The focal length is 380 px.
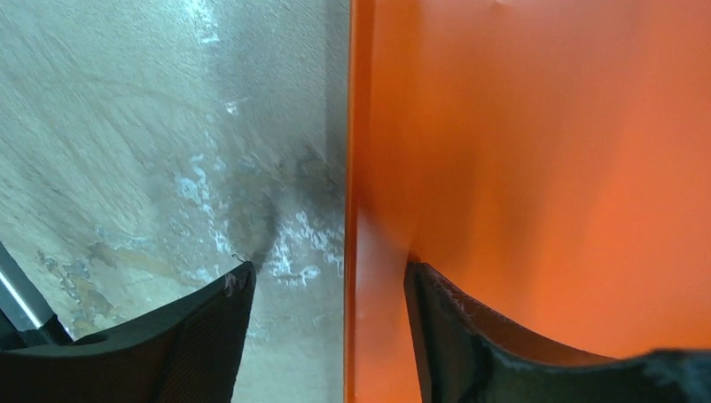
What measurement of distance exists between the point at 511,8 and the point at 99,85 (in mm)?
128

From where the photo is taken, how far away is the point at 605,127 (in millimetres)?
129

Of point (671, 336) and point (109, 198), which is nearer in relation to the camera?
point (109, 198)

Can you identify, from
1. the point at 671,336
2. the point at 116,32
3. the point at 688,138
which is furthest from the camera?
the point at 671,336

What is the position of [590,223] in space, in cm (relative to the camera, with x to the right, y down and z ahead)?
(9.1, 0.8, 14.6)

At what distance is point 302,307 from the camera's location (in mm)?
161

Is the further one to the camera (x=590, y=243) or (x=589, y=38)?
(x=590, y=243)

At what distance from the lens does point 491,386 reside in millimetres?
71

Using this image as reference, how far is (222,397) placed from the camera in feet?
0.36

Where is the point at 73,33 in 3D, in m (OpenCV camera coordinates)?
(-0.083, -0.049, 0.112)

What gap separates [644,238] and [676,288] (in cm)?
3.6

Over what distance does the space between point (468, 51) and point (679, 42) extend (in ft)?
0.22

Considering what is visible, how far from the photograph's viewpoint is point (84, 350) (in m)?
0.06

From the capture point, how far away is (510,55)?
0.12 meters

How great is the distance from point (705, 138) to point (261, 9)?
0.16 metres

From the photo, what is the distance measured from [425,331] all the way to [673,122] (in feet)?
0.37

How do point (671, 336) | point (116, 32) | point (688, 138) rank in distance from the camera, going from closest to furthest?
point (116, 32)
point (688, 138)
point (671, 336)

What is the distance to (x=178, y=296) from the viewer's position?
156 millimetres

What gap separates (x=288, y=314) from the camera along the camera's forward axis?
162 mm

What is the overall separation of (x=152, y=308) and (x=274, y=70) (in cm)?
11.2

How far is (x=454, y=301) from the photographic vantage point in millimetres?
104

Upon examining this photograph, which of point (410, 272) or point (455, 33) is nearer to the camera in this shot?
point (455, 33)

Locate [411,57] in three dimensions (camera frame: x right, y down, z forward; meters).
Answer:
(0.017, -0.044, 0.118)
